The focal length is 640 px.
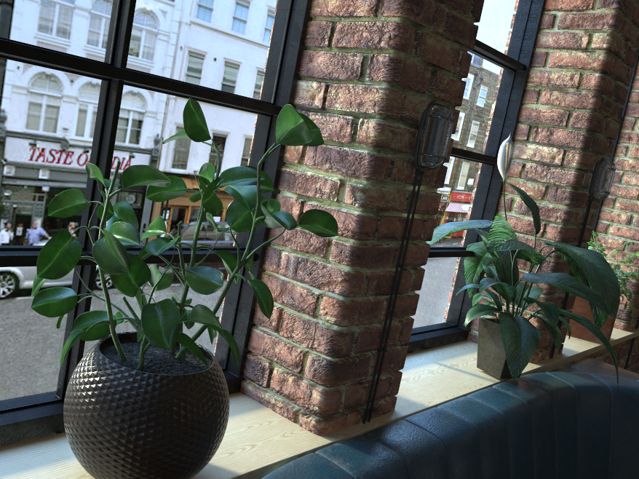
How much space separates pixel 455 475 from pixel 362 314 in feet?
1.52

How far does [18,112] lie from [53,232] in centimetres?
22

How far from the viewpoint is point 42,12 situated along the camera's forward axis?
3.29ft

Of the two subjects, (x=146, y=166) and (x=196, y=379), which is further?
(x=196, y=379)

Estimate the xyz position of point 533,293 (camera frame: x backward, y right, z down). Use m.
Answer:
(-2.16, 0.69, 0.17)

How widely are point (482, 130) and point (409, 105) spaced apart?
3.31 feet

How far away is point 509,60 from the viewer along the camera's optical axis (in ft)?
7.39

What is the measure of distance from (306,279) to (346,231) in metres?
0.15

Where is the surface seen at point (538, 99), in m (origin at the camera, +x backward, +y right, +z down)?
(-2.36, 0.77, -0.50)

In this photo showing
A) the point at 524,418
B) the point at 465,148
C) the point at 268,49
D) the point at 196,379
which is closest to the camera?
the point at 196,379

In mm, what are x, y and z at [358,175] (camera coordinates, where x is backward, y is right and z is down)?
(-1344, 79, -133)

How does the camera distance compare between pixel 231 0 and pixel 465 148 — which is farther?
pixel 465 148

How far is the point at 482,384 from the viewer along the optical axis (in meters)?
2.01

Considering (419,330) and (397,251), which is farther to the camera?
(419,330)

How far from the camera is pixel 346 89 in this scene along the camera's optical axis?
53.6 inches

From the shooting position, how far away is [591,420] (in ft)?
7.26

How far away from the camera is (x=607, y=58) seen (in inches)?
87.6

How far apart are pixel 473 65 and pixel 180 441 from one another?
1619 millimetres

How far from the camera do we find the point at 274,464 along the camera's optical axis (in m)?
1.25

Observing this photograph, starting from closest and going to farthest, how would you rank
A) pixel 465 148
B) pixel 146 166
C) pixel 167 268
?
pixel 146 166 → pixel 167 268 → pixel 465 148

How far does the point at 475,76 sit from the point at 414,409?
1121mm

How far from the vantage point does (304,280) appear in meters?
1.43

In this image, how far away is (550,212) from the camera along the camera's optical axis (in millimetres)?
2324
